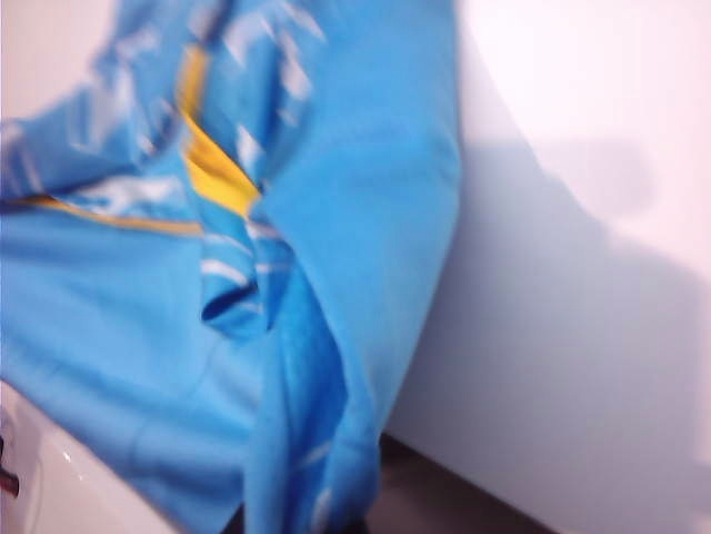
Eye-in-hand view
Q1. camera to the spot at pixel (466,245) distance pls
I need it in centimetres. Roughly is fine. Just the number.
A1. 20

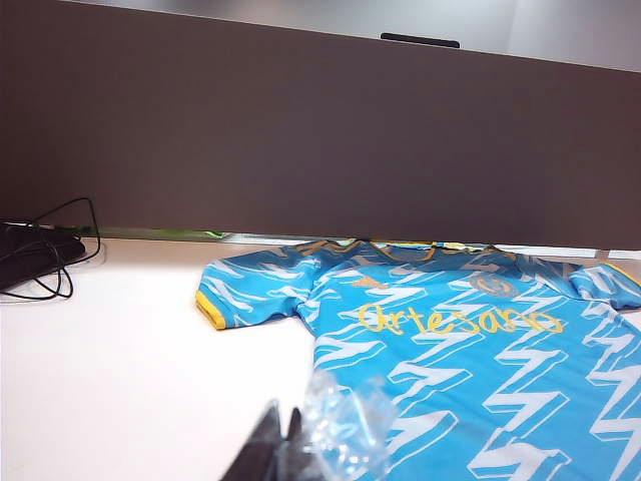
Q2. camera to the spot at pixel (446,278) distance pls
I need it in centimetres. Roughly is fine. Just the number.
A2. 70

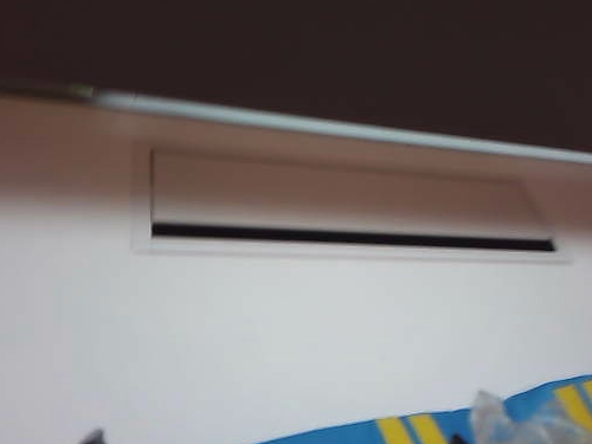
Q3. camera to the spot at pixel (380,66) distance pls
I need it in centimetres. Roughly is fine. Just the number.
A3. 47

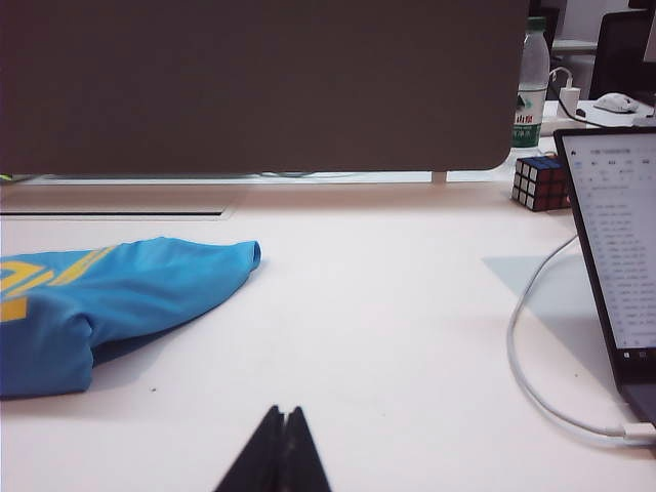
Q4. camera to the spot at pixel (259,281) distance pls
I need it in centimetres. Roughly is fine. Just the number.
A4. 49

